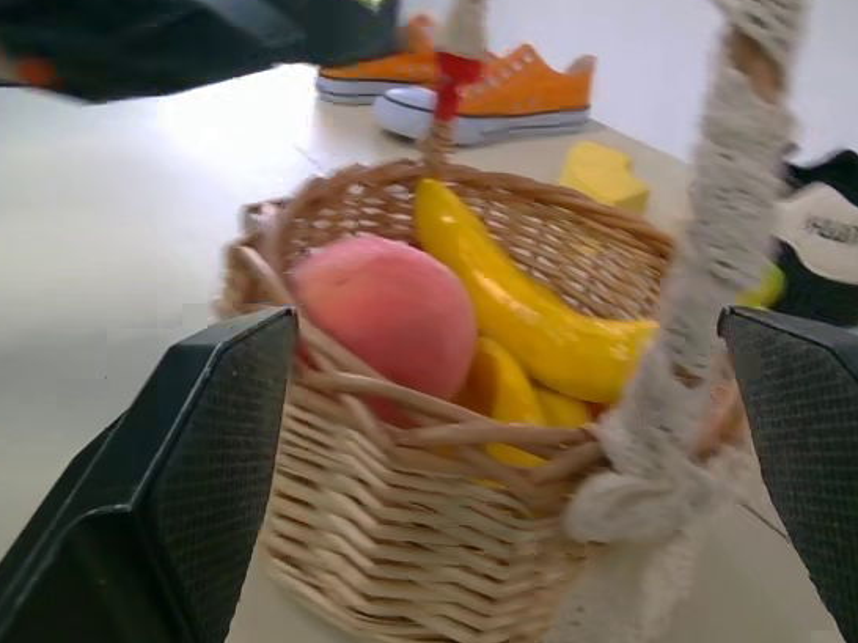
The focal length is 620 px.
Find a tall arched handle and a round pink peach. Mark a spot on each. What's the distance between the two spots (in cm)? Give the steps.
Tall arched handle: pixel (695, 239), depth ≈ 11.8 cm
Round pink peach: pixel (388, 312), depth ≈ 17.7 cm
Offset in the image plane ≈ 6.6 cm
Depth offset = 17.7 - 11.8 = 5.9 cm
Total distance = sqrt(offset in the image plane^2 + depth offset^2) = sqrt(6.6^2 + 5.9^2) = 8.9 cm
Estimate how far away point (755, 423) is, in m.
0.092
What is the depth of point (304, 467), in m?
0.166
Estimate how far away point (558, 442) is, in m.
0.142
